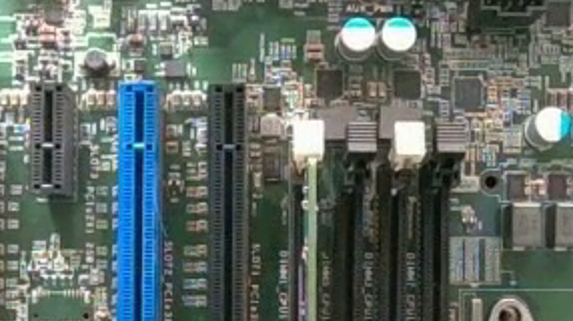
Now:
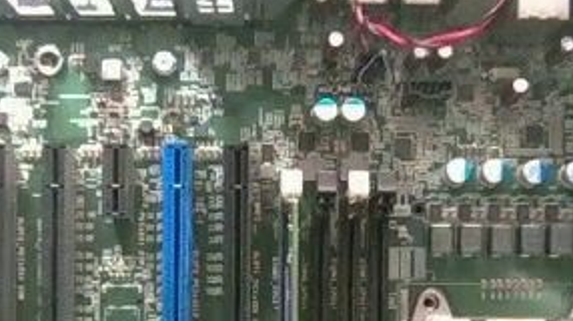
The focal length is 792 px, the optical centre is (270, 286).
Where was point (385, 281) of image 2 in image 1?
[444, 286]
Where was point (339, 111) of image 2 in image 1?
[378, 36]
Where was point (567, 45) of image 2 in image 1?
out of view
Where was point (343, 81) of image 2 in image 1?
out of view
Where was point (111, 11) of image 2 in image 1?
out of view
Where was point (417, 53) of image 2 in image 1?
out of view
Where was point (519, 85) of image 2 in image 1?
out of view
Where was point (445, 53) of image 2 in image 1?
out of view
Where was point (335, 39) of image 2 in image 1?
out of view
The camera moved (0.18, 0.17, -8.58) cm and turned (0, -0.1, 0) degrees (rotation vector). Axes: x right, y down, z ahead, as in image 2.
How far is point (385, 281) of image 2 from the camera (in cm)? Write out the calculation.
Same point in image 1: (444, 286)
Lens distortion: small
Without the rotation = (444, 286) rotated by (0, 0.1, 0) degrees = (445, 286)
Shift in x = 445 - 385 = 60 px
Pixels from centre = 445 - 270 = 175 px
Depth = (focal length * move right - pixels from centre * move ahead) / shift = (792 * 0.18 - 175 * (-8.58)) / 60 = (142.56 - (-1501.5)) / 60 = 1644.06 / 60 = 27.4 cm
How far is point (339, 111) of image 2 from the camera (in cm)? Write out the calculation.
Same point in image 1: (378, 36)
Lens distortion: small
Without the rotation = (378, 36) rotated by (0, 0.1, 0) degrees = (379, 36)
Shift in y = 36 - 111 = -75 px
Pixels from centre = 36 - 286 = -250 px
Depth = (focal length * move down - pixels from centre * move ahead) / shift = (792 * 0.17 - (-250) * (-8.58)) / (-75) = (134.64 - 2145) / (-75) = -2010.36 / (-75) = 26.8 cm
